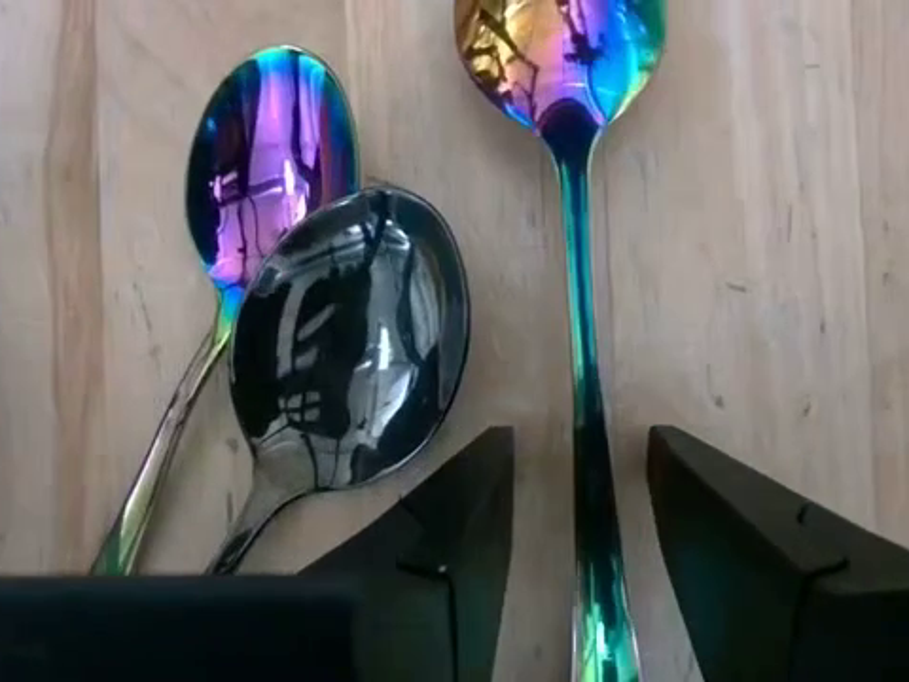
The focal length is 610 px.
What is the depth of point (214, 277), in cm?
9.1
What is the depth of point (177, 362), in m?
0.098
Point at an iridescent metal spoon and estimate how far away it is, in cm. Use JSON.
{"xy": [275, 143], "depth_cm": 9.1}
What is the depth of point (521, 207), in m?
0.100
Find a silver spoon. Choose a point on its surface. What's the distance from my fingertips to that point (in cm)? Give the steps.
Where the fingertips would meet: pixel (579, 447), depth ≈ 10.9 cm
Silver spoon: pixel (351, 340), depth ≈ 8.5 cm
Ahead = object depth - fingertip depth = 8.5 - 10.9 = -2.4 cm
Right of the fingertips ≈ -3.4 cm
Down from the fingertips ≈ -1.9 cm
Straight-line distance = √(ahead² + right² + down²) = √((-2.4)² + (-3.4)² + (-1.9)²) = 4.6 cm
